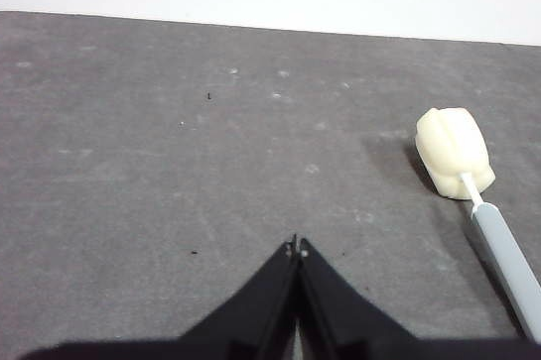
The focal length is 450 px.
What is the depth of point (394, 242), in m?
0.320
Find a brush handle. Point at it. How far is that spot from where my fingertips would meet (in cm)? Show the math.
Where the fingertips would meet: pixel (296, 253), depth ≈ 13.3 cm
Brush handle: pixel (532, 307), depth ≈ 26.1 cm
Forward = object depth - fingertip depth = 26.1 - 13.3 = 12.8 cm
Right of the fingertips ≈ 13.6 cm
Down from the fingertips ≈ 5.7 cm
Distance = √(forward² + right² + down²) = √(12.8² + 13.6² + 5.7²) = 19.5 cm
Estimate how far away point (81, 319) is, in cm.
24.1
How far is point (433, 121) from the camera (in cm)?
39.2
